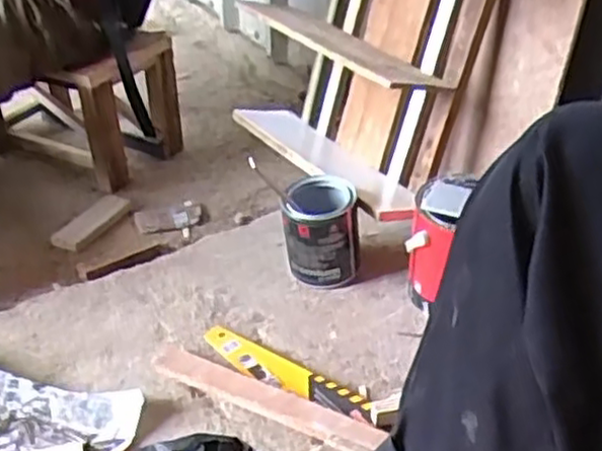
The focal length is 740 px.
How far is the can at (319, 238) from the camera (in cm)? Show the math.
Edges: (319, 175), (319, 287)
Physical span ≈ 16.8 cm
Apparent span = 287 - 175 = 112 px
Distance = focal length × physical span / apparent span = 740 × 16.8 / 112 = 111.0 cm
